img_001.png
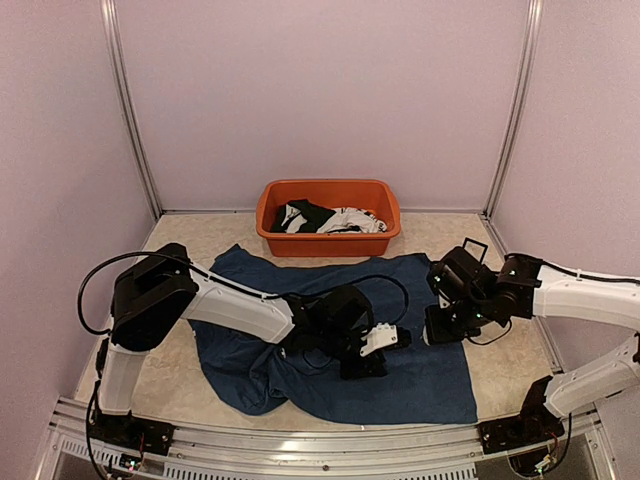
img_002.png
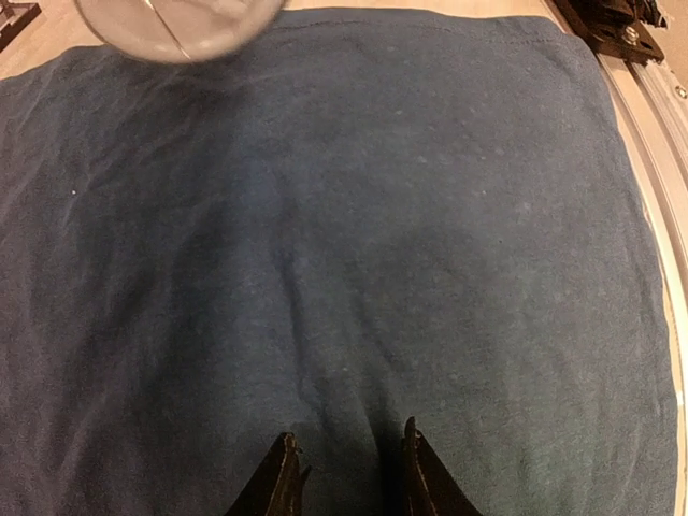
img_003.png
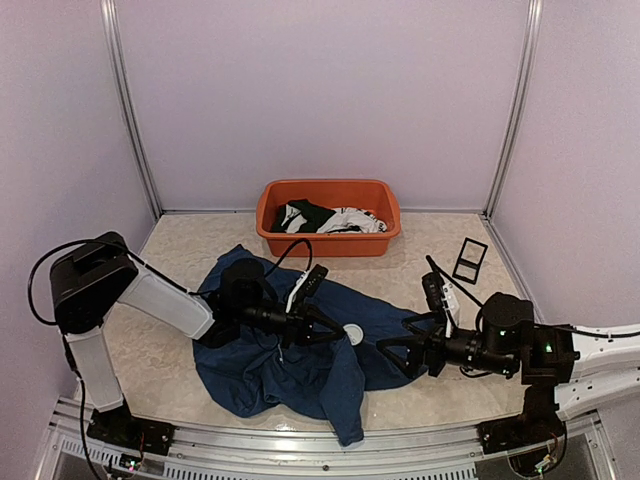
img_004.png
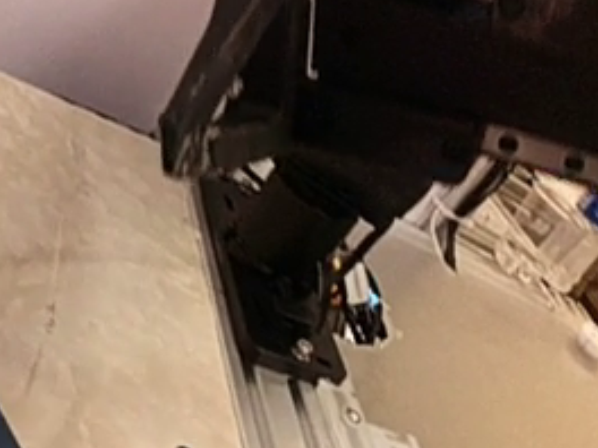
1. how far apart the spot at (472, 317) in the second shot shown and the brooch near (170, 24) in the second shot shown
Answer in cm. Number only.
11.0
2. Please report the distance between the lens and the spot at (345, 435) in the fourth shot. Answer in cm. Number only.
41.7
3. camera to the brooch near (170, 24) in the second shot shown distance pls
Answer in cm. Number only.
5.8
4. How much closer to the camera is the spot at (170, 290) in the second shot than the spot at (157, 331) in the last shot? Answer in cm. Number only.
28.3
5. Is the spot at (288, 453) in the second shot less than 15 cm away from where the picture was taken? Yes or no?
Yes.
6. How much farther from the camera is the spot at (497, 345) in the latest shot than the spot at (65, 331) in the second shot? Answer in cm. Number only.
55.9
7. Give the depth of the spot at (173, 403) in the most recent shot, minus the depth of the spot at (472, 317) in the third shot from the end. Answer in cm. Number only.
24.5
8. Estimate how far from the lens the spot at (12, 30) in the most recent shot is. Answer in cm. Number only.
59.1
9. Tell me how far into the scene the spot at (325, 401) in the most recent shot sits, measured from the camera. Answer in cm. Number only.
43.3
